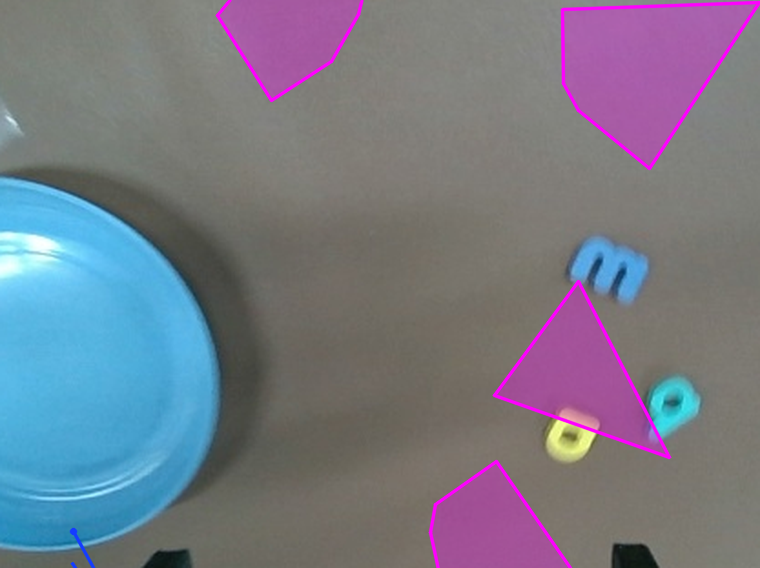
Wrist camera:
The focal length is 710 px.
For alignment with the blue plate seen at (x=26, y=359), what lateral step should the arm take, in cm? left by 21.2 cm
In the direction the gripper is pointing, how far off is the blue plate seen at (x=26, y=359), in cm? 20.4 cm
